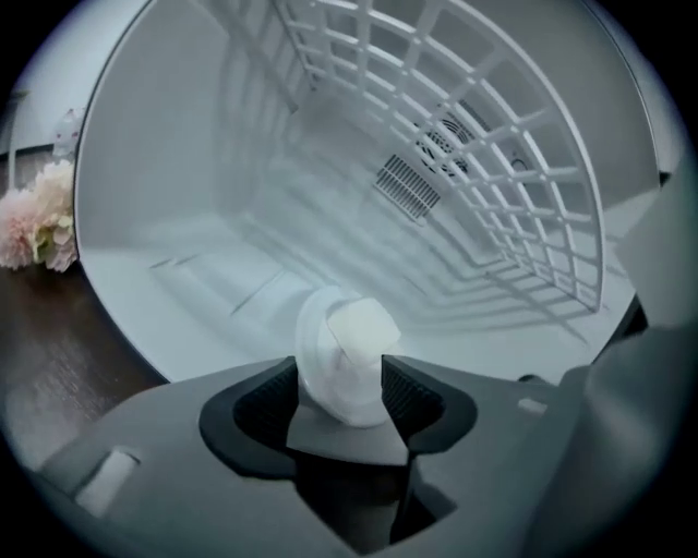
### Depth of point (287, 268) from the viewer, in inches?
7.9

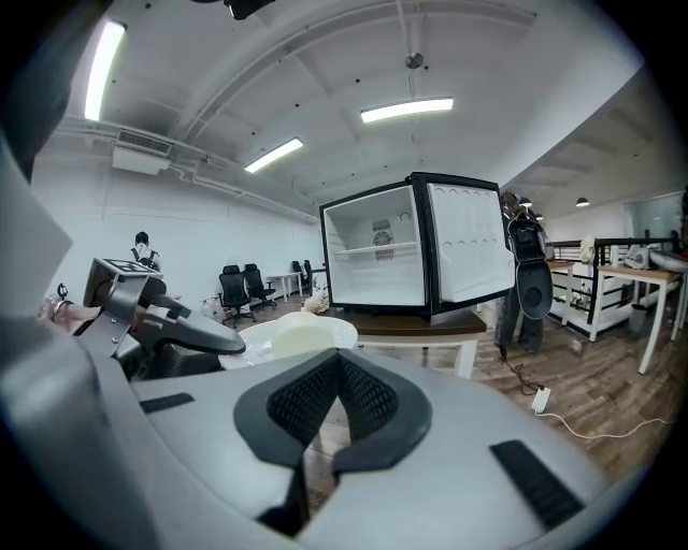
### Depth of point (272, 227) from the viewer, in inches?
177.8

